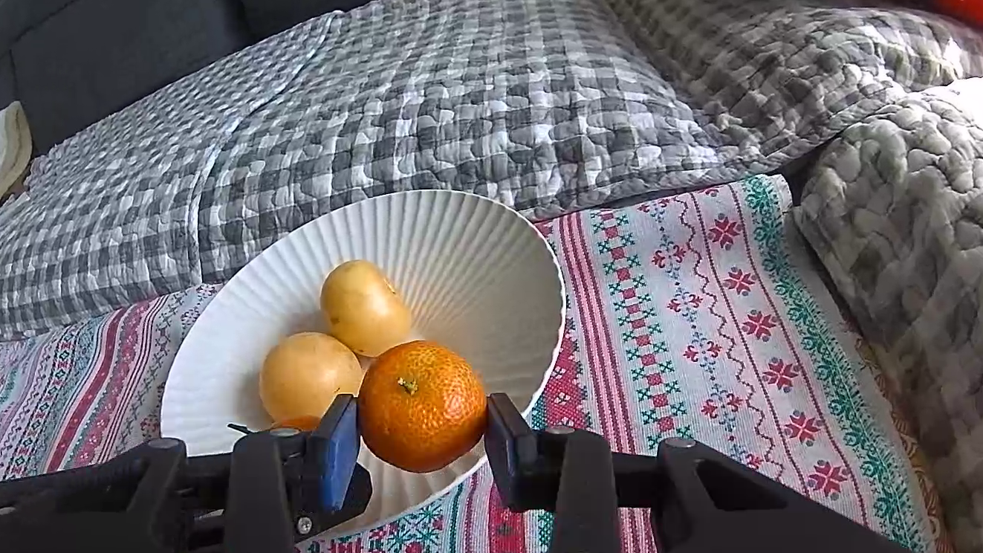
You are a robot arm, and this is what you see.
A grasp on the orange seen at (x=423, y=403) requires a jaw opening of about 31 mm.
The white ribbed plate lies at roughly 276 mm from the camera.
